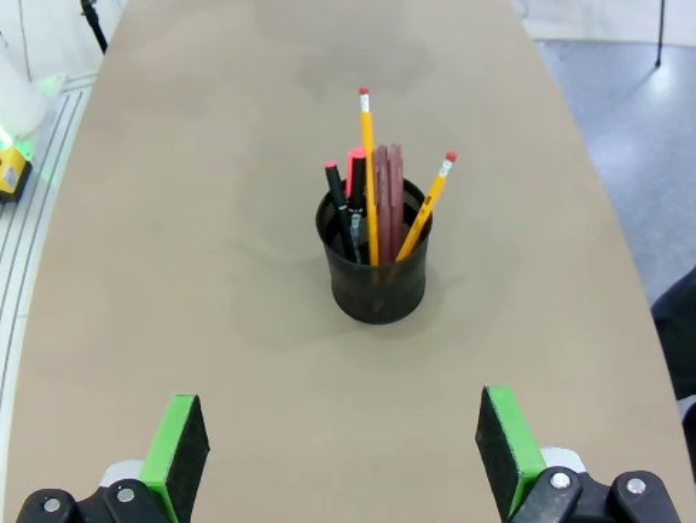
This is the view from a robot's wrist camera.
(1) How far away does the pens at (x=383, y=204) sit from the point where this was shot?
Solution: around 14.9 inches
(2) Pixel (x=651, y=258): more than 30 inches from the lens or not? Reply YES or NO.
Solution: YES
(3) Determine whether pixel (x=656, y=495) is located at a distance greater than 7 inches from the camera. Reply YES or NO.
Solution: NO
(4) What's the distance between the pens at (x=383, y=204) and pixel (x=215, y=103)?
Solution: around 12.5 inches
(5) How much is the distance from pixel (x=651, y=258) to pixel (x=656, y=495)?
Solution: around 64.9 inches
